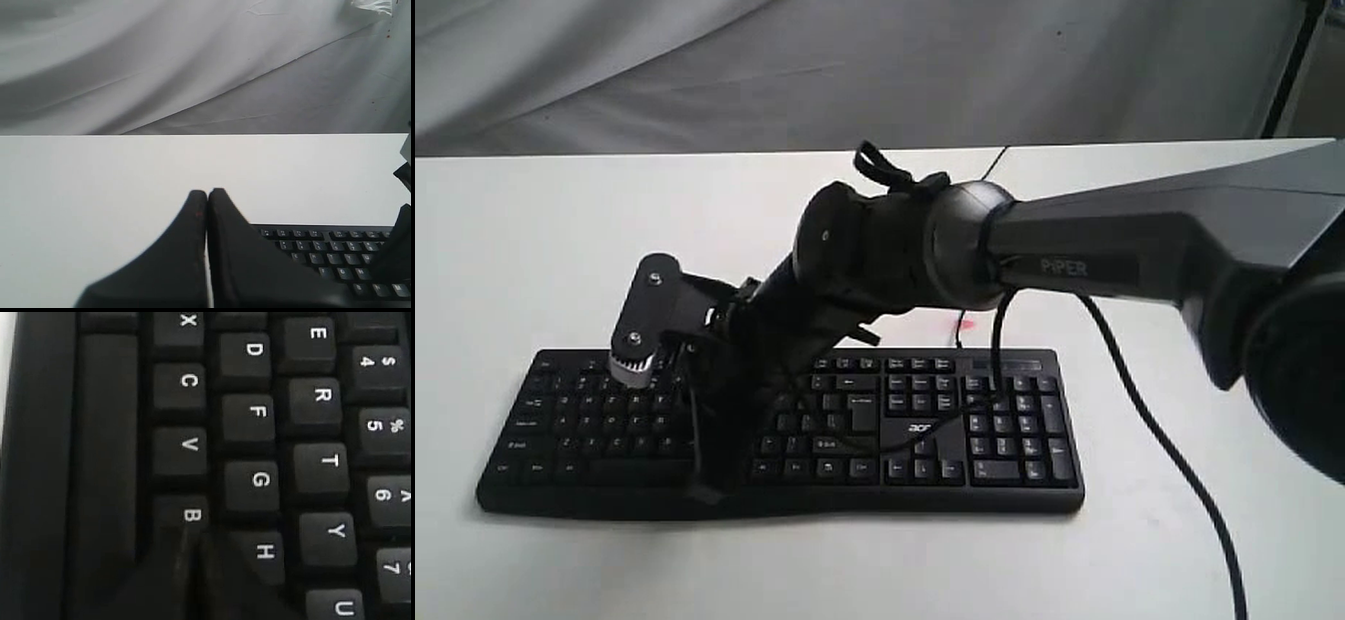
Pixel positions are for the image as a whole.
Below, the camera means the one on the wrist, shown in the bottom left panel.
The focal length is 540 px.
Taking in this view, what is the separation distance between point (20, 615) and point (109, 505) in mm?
35

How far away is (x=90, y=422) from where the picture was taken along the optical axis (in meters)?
0.147

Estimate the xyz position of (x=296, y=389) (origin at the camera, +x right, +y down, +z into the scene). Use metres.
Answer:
(0.025, -0.021, 0.152)

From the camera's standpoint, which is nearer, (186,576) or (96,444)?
(186,576)

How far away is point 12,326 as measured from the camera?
169 mm

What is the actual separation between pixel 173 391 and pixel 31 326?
47 mm

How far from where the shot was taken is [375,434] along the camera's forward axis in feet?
0.493

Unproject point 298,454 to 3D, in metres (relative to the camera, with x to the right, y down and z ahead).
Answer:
(0.025, -0.003, 0.148)

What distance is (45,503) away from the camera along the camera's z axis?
0.471 ft

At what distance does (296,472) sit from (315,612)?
3.6 centimetres

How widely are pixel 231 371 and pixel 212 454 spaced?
2.4 cm

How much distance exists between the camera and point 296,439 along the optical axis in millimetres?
151

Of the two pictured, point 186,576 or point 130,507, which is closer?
point 186,576

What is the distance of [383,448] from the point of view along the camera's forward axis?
0.490 feet

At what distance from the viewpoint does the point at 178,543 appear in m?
0.105

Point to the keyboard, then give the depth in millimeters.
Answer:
(255,352), 155 millimeters

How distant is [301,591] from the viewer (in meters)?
0.140
